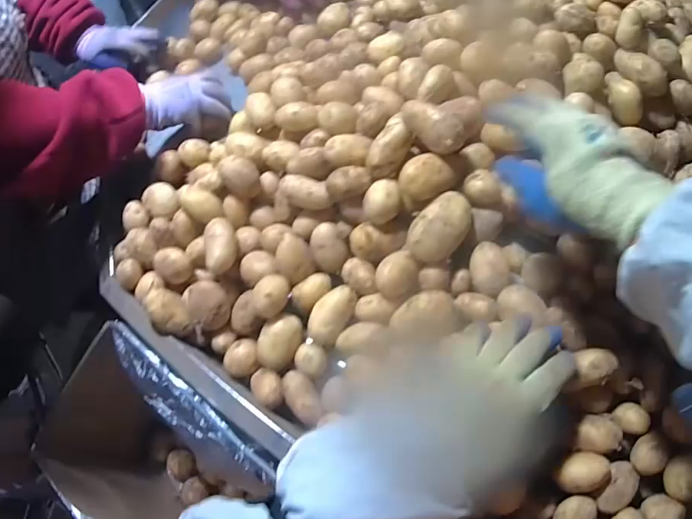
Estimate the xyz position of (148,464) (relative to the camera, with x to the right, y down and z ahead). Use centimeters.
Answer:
(-36.8, 35.8, 74.2)

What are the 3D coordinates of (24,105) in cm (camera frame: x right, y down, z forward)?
(-38.4, -19.1, 44.2)

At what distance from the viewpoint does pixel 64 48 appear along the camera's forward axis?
2.286 ft

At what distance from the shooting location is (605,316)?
432 millimetres

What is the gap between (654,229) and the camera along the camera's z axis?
0.804 ft

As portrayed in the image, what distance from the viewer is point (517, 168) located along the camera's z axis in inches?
14.03

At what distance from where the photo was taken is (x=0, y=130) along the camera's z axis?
43.4 cm

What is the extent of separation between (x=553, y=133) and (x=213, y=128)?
0.543 metres

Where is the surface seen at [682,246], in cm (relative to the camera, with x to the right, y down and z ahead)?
(20.0, -1.3, 23.1)

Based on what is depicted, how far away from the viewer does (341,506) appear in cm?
28.1

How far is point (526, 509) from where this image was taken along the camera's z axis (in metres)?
0.393

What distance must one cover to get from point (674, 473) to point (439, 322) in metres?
0.292

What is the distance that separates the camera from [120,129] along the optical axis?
21.74 inches

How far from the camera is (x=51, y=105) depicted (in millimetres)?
465
